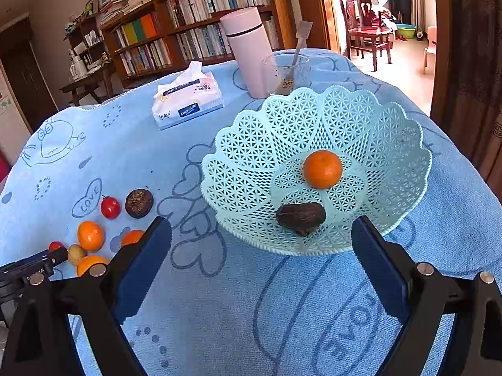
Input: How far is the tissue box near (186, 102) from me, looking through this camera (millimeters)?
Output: 404 mm
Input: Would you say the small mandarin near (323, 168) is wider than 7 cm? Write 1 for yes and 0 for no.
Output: 0
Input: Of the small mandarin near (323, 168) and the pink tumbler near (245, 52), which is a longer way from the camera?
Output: the pink tumbler
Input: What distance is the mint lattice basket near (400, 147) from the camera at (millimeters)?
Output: 217 mm
